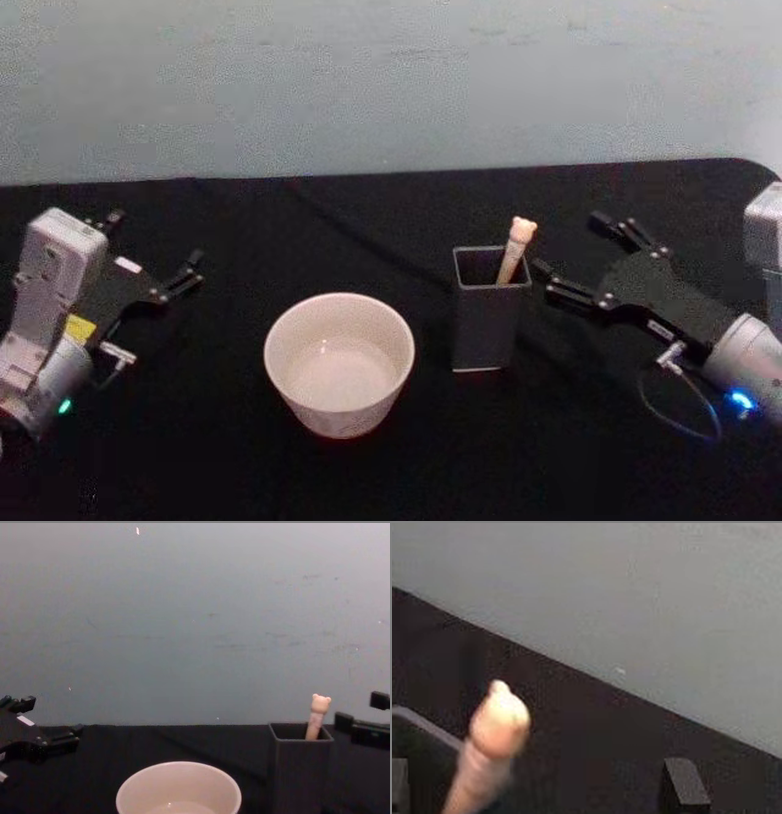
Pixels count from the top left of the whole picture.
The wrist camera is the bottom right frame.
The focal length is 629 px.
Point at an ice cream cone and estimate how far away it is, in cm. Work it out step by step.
Pixel: (481, 756)
Edge pixels: (459, 755), (511, 772)
Span in pixels = √((511 - 459)² + (772 - 755)²) = 55 px
Actual span ≈ 1.8 cm
Depth = focal length · actual span / span in pixels = 629 · 1.8 / 55 = 20.6 cm
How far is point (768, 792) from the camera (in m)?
0.407
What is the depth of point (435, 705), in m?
0.478
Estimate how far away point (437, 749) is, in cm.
23.8
